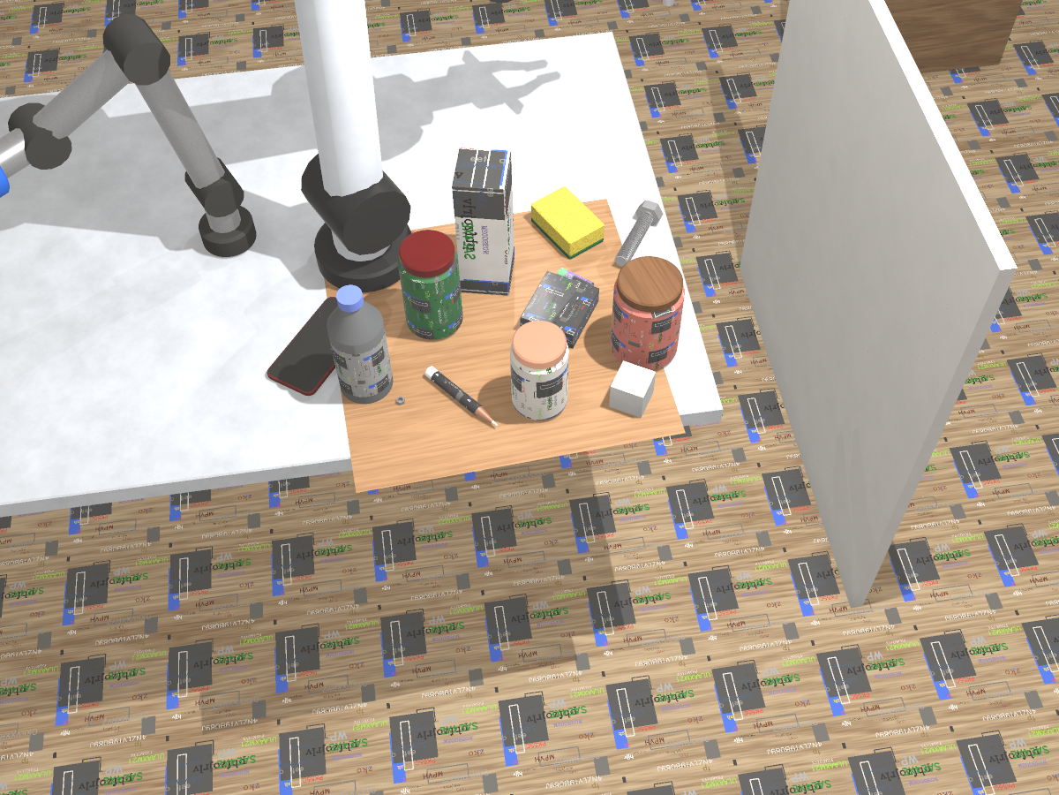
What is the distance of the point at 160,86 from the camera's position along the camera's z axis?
146.7 centimetres

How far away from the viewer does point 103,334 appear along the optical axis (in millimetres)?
1638

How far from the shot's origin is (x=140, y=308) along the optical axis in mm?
1662

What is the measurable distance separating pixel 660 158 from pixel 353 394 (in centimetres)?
135.1

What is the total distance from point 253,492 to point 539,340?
3.081 feet

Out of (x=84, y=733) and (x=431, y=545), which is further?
(x=431, y=545)

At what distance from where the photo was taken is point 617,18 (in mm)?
2976

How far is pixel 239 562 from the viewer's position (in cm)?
215.0

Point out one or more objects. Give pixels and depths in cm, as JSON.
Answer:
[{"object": "box", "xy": [484, 220], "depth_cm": 155.3}, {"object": "bolt", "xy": [643, 222], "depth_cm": 170.7}]

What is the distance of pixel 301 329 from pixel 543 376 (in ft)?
1.160

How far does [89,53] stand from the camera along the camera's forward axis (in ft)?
9.597

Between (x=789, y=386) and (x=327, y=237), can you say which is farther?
(x=789, y=386)

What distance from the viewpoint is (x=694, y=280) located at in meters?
2.503

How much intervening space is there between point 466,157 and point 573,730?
93.4cm

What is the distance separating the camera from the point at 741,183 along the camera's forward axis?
2.657 meters

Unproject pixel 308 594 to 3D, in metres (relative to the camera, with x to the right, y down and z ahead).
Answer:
(-0.371, 0.331, 2.113)

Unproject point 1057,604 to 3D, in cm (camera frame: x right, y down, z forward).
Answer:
(87.6, 34.3, 208.6)

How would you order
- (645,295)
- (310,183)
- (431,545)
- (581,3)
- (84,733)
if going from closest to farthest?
(645,295) < (310,183) < (84,733) < (431,545) < (581,3)
